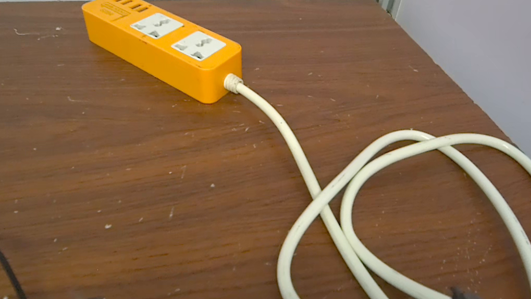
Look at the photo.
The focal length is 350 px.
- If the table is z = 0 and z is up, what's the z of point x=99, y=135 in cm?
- It's 0.0 centimetres up.
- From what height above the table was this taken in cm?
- The camera is at 18.0 centimetres.
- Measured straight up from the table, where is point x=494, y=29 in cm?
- It's 3.9 centimetres up.
